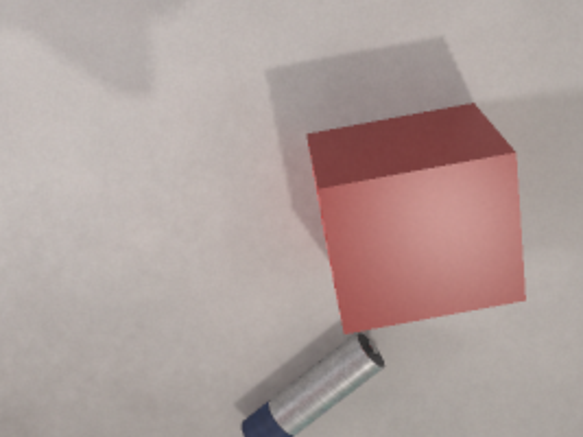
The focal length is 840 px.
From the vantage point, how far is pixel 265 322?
266 millimetres

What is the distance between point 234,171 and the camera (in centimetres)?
24.4

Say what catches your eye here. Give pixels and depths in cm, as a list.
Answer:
- block (420, 217): 20.8 cm
- battery (313, 394): 26.2 cm

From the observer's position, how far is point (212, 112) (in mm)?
236

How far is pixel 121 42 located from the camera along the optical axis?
227mm

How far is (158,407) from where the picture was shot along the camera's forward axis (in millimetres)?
277
